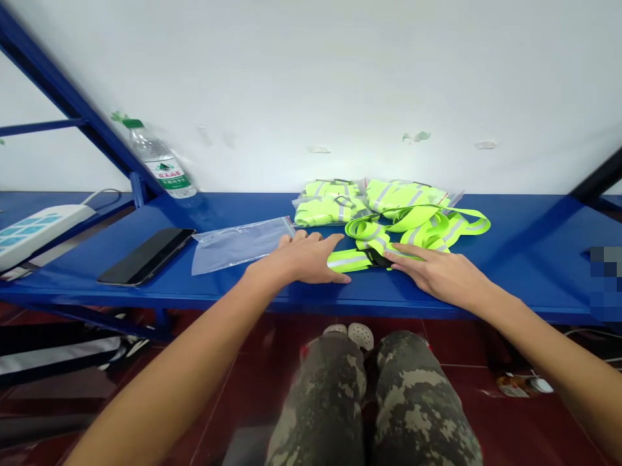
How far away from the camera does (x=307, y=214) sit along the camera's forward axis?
0.402 m

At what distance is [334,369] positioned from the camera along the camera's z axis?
1.253 feet

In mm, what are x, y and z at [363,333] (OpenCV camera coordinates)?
(229, 575, 855)

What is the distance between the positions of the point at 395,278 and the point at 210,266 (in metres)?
0.297

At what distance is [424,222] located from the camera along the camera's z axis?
33.7cm

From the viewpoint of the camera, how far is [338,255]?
0.336 metres

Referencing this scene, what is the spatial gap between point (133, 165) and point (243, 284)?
0.593 meters

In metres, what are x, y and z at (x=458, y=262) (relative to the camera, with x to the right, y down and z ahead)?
(0.192, 0.050, 0.246)

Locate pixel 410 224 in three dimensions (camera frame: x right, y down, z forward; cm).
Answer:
(18.1, -2.1, 35.1)

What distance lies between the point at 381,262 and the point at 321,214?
0.167 metres

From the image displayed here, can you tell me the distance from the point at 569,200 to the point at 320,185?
671mm

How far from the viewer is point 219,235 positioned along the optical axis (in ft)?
1.380

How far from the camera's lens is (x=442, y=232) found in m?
0.343

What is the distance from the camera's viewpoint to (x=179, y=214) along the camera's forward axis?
670 millimetres

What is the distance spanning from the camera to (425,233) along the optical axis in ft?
1.081

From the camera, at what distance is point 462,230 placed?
0.351m
